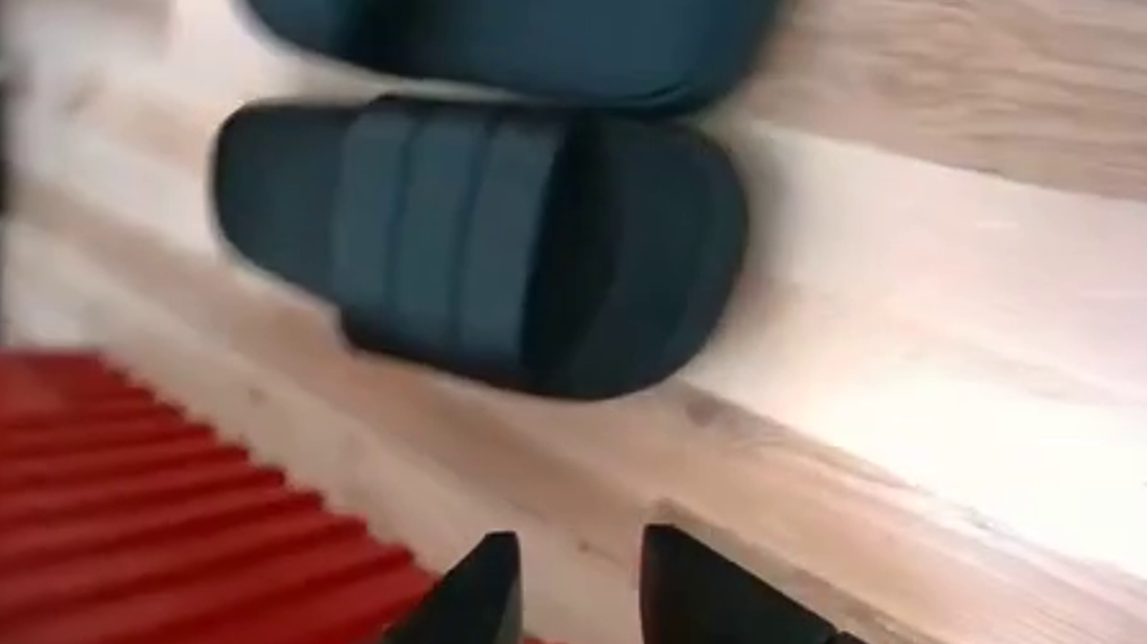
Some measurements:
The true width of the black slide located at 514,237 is 9.2 centimeters.
